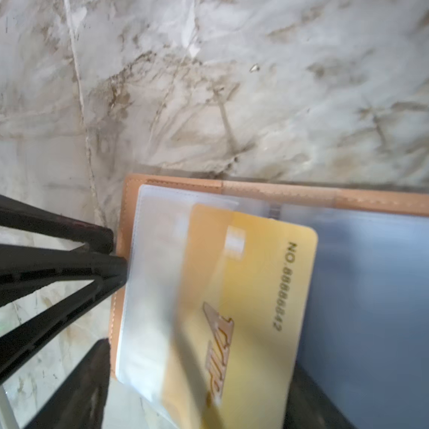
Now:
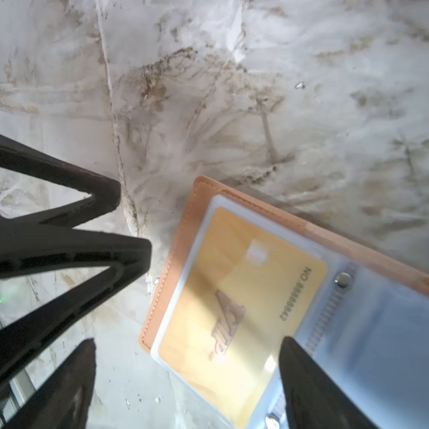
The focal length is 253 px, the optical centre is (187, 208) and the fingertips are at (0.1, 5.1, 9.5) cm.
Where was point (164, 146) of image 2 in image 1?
[130, 152]
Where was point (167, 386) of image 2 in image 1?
[142, 420]
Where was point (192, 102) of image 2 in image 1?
[153, 104]
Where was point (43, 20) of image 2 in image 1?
[27, 52]
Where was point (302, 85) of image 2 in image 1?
[257, 67]
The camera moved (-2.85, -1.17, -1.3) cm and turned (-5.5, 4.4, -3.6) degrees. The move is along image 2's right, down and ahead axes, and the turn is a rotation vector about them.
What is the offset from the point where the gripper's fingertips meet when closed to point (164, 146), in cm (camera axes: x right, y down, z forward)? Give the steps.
Same point in image 1: (130, 152)
Lens distortion: small
Without the rotation = (130, 152) rotated by (5.5, -4.4, 3.6) degrees = (112, 120)
Shift in x = 112 - 164 = -52 px
Pixels from centre = 112 - 187 = -75 px
Depth = (focal length · move right - pixels from centre · move ahead) / shift = (253 · (-2.85) - (-75) · (-1.3)) / (-52) = (-721.05 - 97.5) / (-52) = -818.55 / (-52) = 15.7 cm
Right of the camera ≈ -1.5 cm
Down from the camera ≈ -3.6 cm
Offset = (right, down, depth) - fingertips = (-1.5, -3.6, 15.7) - (0.1, 5.1, 9.5) = (-1.6, -8.7, 6.2) cm
Between the fingers? no
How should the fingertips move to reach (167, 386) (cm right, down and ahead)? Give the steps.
Same point in image 1: (142, 420)
Lens distortion: small
Without the rotation = (142, 420) rotated by (5.5, -4.4, 3.6) degrees = (114, 381)
Shift in x = 114 - 167 = -53 px
Pixels from centre = 114 - 187 = -73 px
Depth = (focal length · move right - pixels from centre · move ahead) / shift = (253 · (-2.85) - (-73) · (-1.3)) / (-53) = (-721.05 - 94.9) / (-53) = -815.95 / (-53) = 15.4 cm
Right of the camera ≈ -1.2 cm
Down from the camera ≈ 10.1 cm
Offset = (right, down, depth) - fingertips = (-1.2, 10.1, 15.4) - (0.1, 5.1, 9.5) = (-1.3, 5.0, 5.9) cm
Between the fingers? no
